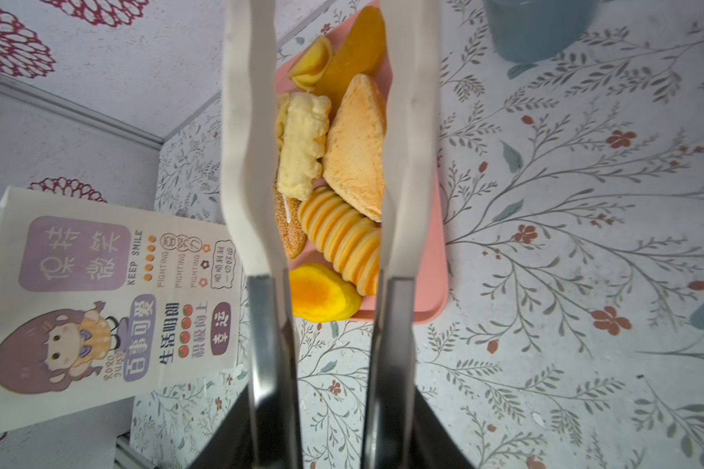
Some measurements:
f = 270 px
Prompt: Can you tell how far the long orange loaf seen at 343,233 is from the camera?
A: 29.3 cm
B: 89.8 cm
C: 51.3 cm
Response: A

Prompt: Where does the long orange loaf seen at 343,233 sit, left or right, with respect to the gripper?
A: left
B: right
Response: B

